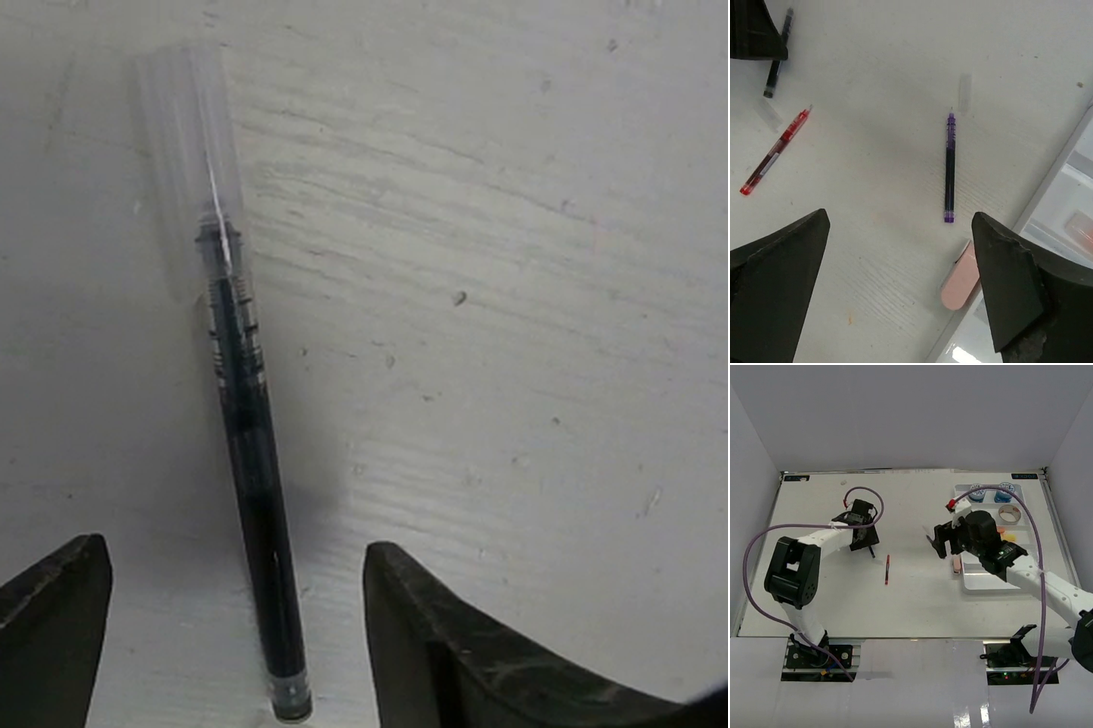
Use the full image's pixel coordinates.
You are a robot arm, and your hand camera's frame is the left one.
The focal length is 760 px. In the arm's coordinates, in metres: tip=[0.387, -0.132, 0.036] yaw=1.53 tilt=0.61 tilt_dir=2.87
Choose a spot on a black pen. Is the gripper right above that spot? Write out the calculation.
Black pen: pixel (245, 425)
Spot straight below the gripper: (225, 525)
Offset right in the image ≈ 0.004 m
Offset up in the image ≈ 0.024 m
Image right, in the arm's axes = (cos(yaw), sin(yaw)) = (cos(1.53), sin(1.53)) = (0.041, 0.999)
Image up, in the arm's axes = (-sin(yaw), cos(yaw)) = (-0.999, 0.041)
Move = offset right · image right + offset up · image up = 0.004 · (0.041, 0.999) + 0.024 · (-0.999, 0.041) = (-0.024, 0.005) m
Goal = tip + move = (0.387, -0.132) + (-0.024, 0.005) = (0.363, -0.127) m
Length of the move = √((-0.024)² + 0.005²) = 0.025 m
Lined up (within 0.02 m)? 0.025 ≥ 0.02, so no
